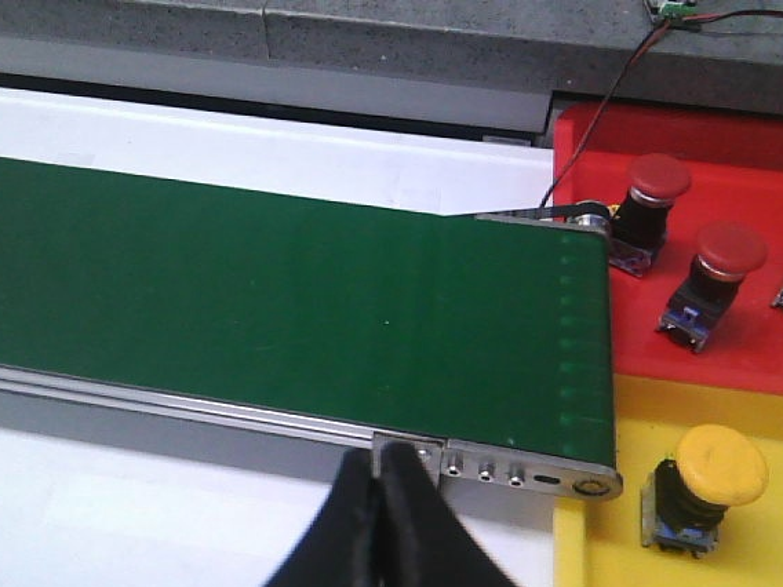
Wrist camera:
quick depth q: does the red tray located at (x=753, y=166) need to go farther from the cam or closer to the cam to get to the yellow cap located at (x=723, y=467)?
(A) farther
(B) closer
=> B
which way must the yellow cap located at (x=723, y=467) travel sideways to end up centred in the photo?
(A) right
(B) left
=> B
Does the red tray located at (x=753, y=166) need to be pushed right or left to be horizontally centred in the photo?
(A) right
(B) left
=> B
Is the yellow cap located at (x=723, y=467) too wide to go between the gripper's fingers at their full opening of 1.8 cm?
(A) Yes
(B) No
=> A
